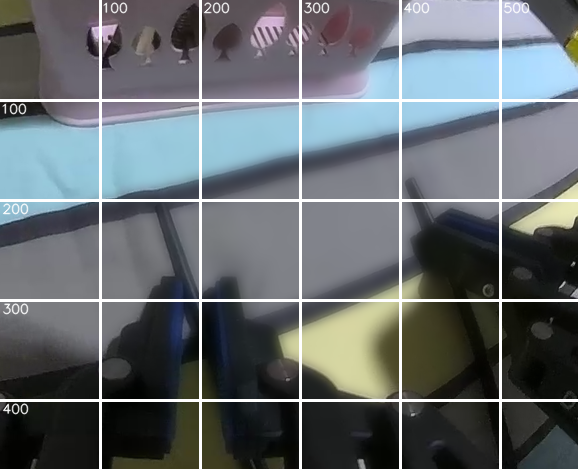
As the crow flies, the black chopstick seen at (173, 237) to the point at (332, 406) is 8 cm.
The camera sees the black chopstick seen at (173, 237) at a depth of 13 cm.
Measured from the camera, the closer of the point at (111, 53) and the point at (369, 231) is the point at (111, 53).
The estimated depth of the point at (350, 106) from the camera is 17 cm.
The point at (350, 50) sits 15 cm from the camera.
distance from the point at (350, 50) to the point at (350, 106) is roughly 3 cm
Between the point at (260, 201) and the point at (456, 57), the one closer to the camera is the point at (260, 201).
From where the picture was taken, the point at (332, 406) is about 8 cm away.
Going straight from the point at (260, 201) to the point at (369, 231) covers 4 cm.
